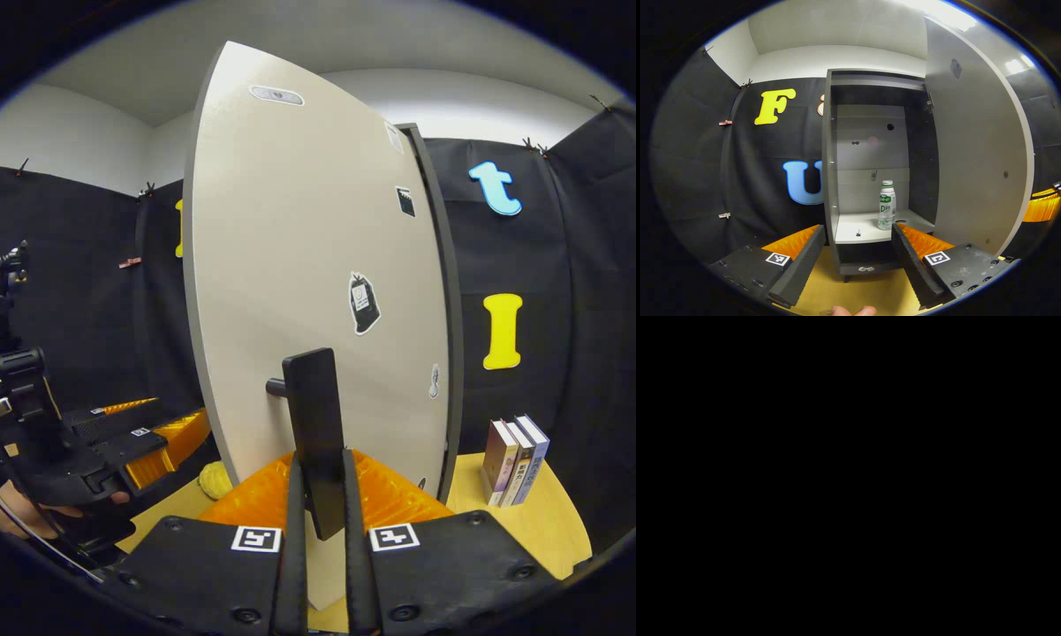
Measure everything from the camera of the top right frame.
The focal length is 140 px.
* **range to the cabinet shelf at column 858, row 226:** 48.0 centimetres.
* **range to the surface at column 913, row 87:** 43.7 centimetres.
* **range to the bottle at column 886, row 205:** 43.6 centimetres.
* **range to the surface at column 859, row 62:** 96.5 centimetres.
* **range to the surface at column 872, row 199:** 64.9 centimetres.
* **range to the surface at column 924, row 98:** 46.5 centimetres.
